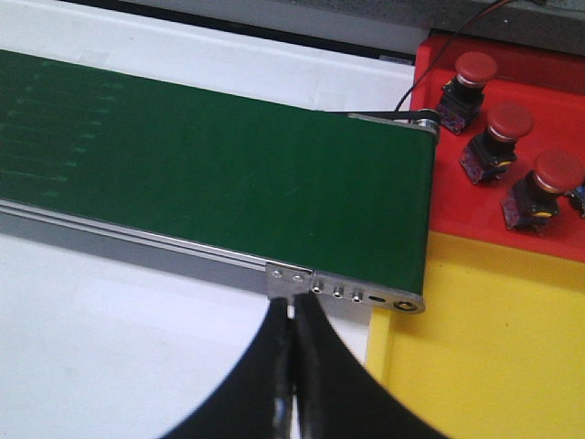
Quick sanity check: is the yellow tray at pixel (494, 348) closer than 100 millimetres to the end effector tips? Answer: Nope.
